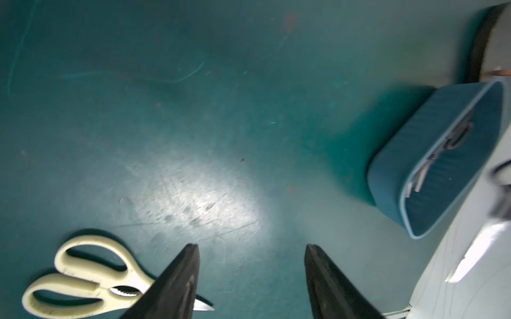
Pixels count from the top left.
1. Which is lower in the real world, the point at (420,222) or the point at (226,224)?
It's the point at (226,224).
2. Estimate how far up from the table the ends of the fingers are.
I'd estimate 4.6 inches.
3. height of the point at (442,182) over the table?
It's 1.5 inches up.
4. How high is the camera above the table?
It's 7.3 inches up.
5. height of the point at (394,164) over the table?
It's 1.5 inches up.
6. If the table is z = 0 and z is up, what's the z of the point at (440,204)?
It's 2.1 inches up.
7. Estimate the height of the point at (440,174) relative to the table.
Its height is 1.1 inches.
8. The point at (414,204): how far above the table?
Its height is 1.0 inches.
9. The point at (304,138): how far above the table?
It's 0.0 inches up.
